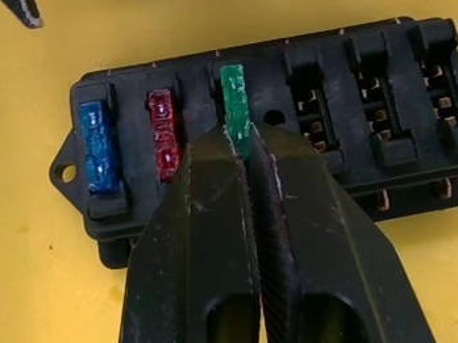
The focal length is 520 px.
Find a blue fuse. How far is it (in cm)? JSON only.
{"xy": [103, 157], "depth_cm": 12.0}
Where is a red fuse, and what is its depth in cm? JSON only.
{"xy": [161, 101], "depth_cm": 12.4}
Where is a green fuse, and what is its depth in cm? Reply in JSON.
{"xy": [237, 117], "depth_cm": 10.1}
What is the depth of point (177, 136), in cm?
12.3
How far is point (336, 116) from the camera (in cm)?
12.4
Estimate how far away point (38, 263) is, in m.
0.140
